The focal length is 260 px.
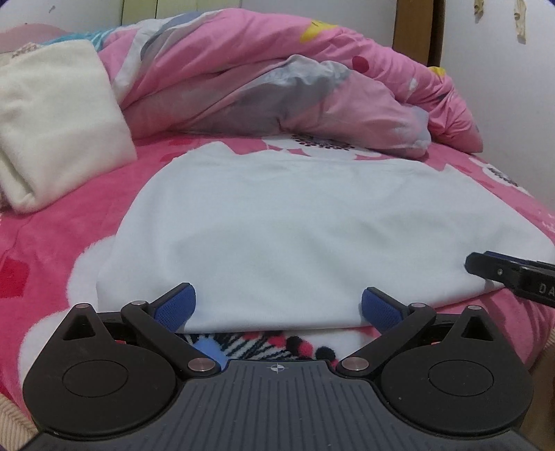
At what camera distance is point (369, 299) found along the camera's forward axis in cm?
12.5

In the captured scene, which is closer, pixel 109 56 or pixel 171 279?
pixel 171 279

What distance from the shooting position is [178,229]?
0.176 meters

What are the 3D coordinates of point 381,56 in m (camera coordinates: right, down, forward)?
(0.255, -0.424, 0.512)

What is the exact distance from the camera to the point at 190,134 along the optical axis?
1.556ft

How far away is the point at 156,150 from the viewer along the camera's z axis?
39.2 cm

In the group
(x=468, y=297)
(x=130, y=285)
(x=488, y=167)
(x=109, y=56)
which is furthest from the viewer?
(x=488, y=167)

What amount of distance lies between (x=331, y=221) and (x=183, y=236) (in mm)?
107

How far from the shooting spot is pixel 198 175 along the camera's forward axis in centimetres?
26.8

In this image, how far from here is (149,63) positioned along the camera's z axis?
0.344 metres

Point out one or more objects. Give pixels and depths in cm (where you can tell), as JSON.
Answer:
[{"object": "pink flowered bed cover", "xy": [69, 215], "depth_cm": 19.7}, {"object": "wooden door", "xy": [416, 31], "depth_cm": 163.8}, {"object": "folded cream blanket", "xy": [56, 115]}, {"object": "white garment", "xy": [312, 226], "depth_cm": 18.6}]

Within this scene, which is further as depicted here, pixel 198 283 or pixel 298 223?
pixel 298 223

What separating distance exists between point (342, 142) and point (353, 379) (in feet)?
1.705

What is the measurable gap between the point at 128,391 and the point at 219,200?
18.5 cm

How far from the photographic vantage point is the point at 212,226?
179mm

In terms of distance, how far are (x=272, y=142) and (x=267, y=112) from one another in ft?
0.212

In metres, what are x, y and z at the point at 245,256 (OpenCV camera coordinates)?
(-0.021, 0.019, 0.161)

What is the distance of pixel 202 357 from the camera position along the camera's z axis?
62mm
